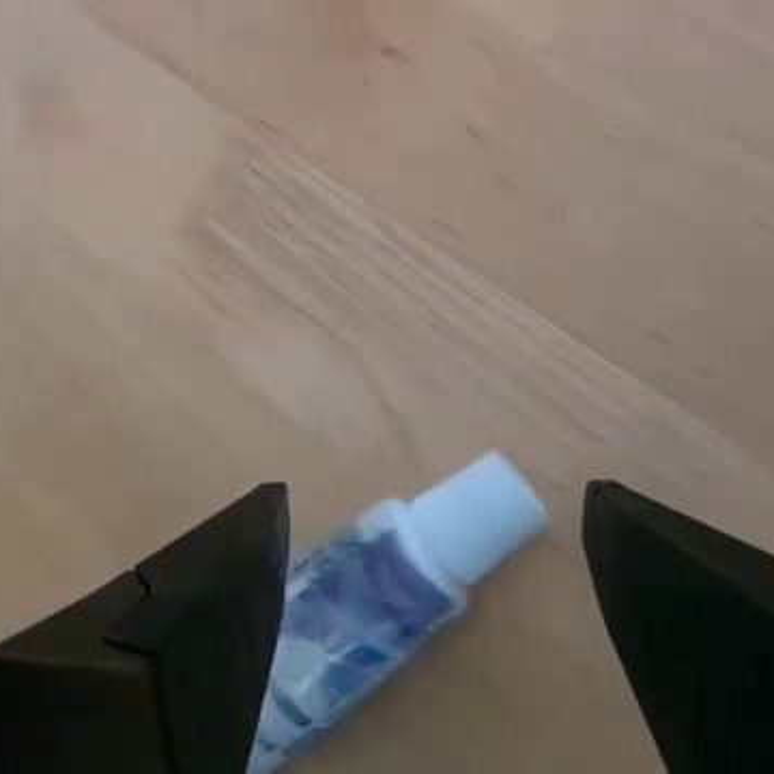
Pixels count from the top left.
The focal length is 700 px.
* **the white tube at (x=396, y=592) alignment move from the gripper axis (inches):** left 0.2, down 0.5
